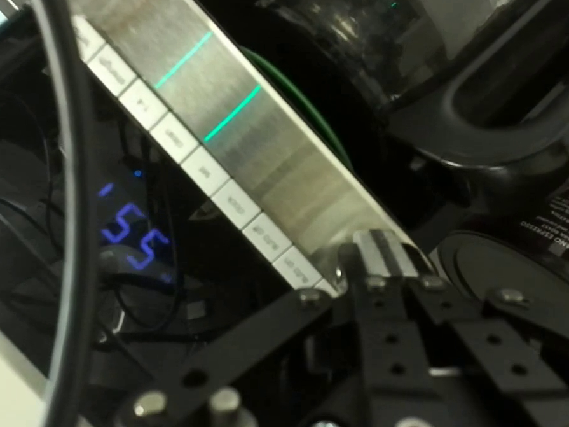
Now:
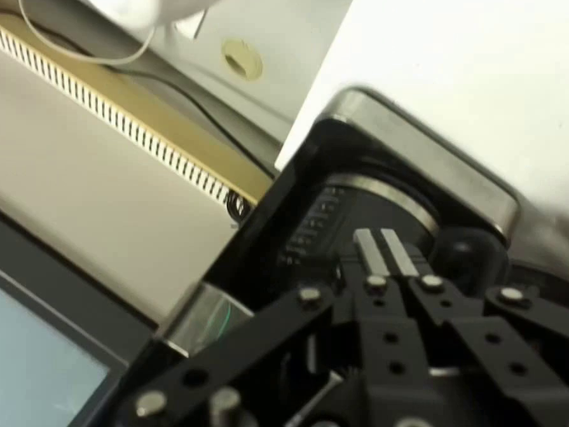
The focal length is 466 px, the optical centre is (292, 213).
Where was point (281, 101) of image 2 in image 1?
out of view
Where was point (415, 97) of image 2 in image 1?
out of view
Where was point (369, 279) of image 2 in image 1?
on the gripper
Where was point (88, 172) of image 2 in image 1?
out of view
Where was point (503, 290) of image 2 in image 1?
on the gripper
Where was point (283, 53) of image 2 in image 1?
out of view
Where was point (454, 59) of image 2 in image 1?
out of view
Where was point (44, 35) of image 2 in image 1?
out of view
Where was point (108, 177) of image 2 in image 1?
out of view
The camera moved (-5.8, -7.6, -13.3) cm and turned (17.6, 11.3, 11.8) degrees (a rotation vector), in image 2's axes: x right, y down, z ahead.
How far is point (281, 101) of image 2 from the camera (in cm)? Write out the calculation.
In image 1: out of view, so can't triangulate
Estimated depth ≈ 72.0 cm
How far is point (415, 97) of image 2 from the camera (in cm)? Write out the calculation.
In image 1: out of view, so can't triangulate
Estimated depth ≈ 41.0 cm
